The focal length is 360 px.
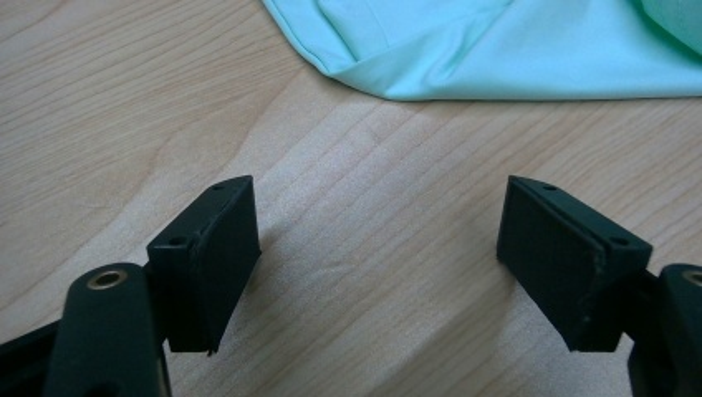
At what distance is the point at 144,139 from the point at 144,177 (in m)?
0.02

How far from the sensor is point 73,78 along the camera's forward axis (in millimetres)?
134

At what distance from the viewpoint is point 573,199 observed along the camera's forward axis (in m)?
0.08

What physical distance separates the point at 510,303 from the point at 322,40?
114mm

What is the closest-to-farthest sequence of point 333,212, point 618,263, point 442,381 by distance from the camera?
1. point 618,263
2. point 442,381
3. point 333,212

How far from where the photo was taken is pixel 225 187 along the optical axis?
84 millimetres

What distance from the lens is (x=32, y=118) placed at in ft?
0.41

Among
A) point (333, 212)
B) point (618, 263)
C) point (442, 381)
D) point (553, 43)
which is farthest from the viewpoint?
point (553, 43)

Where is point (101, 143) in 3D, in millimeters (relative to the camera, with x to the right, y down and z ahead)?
(-84, -19, 121)

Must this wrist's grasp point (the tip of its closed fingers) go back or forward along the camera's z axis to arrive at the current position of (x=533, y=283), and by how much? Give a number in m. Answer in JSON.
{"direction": "back", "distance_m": 0.033}

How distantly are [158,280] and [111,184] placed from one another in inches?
2.66

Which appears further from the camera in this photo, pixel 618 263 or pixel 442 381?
pixel 442 381

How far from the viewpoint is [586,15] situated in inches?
5.32

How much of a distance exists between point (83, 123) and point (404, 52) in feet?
0.38

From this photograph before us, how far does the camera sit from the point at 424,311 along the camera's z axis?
0.314 ft

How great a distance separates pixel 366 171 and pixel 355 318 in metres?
0.05

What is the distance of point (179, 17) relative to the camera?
0.15 m

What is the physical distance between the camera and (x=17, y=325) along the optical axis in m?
0.09

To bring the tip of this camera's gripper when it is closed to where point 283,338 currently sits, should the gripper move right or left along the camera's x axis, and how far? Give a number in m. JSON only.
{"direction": "left", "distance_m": 0.027}

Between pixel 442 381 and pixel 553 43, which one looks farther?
pixel 553 43

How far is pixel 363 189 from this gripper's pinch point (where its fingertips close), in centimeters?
0.8

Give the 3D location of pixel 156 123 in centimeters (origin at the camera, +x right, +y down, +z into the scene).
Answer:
(-6.8, -2.6, 12.4)

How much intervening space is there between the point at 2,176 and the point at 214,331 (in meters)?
0.10

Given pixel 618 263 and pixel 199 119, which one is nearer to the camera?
pixel 618 263

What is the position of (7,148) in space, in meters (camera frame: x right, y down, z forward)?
(-0.115, -0.017, 0.120)

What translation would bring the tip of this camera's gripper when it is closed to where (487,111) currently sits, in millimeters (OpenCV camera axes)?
(38, -33, 15)

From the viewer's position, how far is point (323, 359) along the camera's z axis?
90mm
